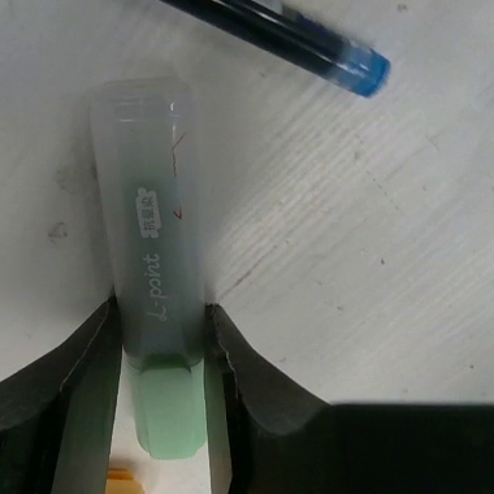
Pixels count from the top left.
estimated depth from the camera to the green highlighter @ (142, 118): 107 mm
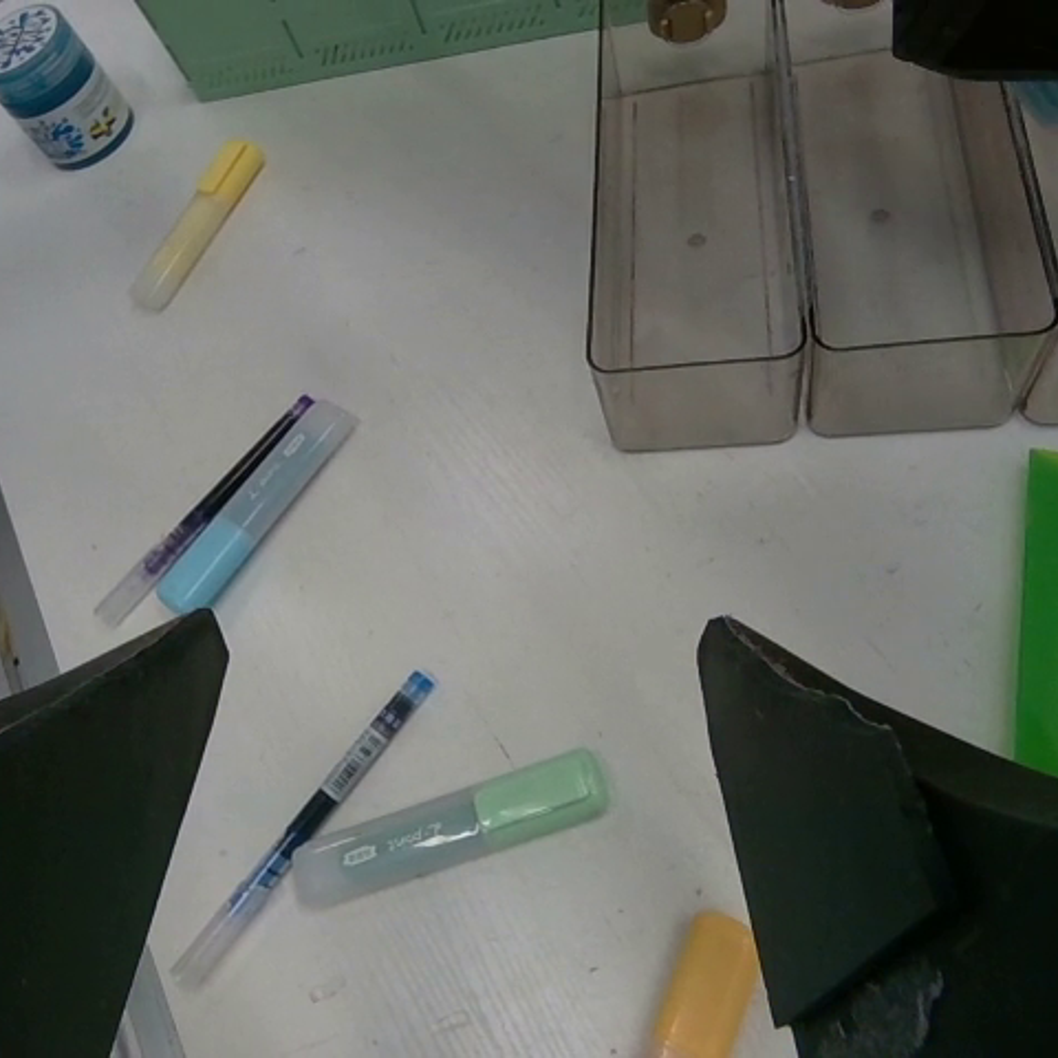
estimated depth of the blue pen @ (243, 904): 322 mm
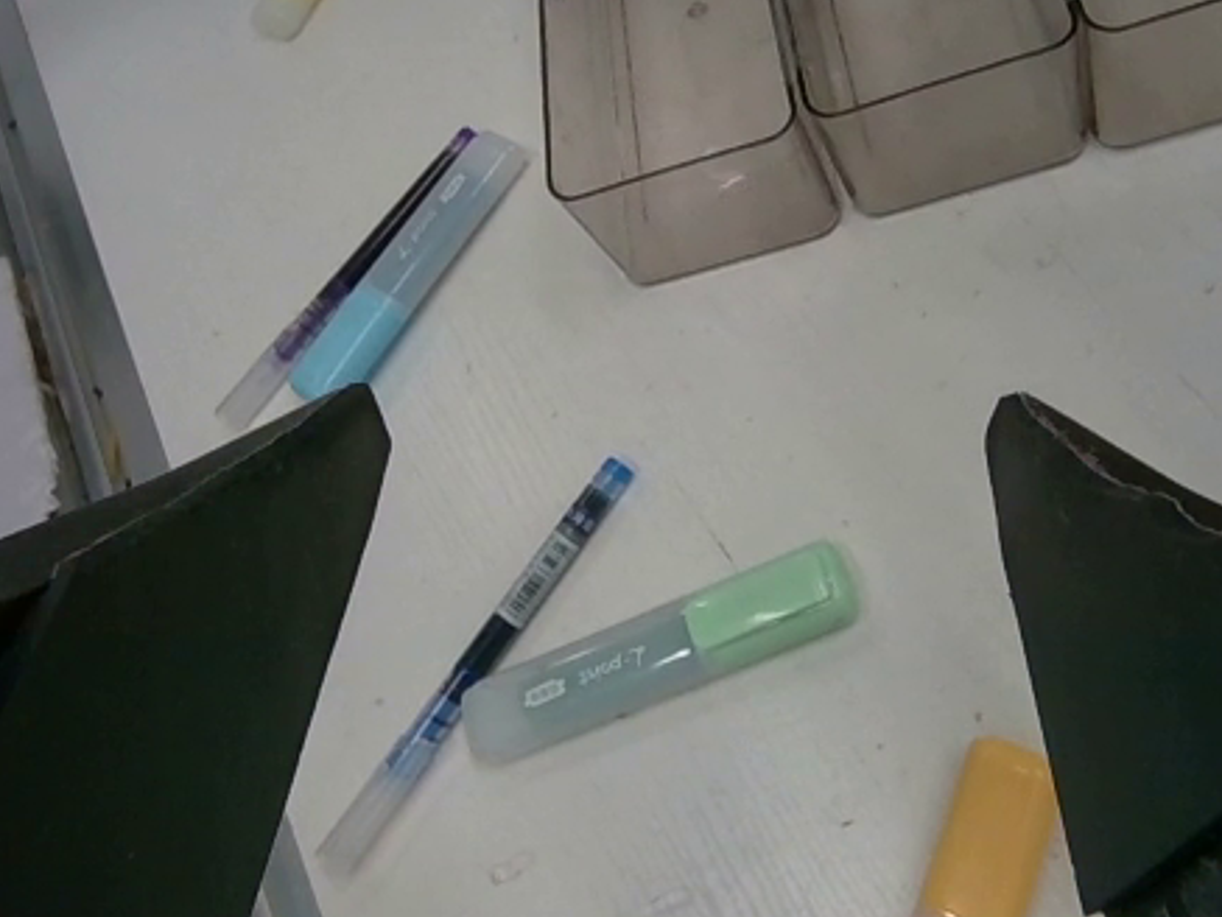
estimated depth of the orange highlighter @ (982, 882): 251 mm
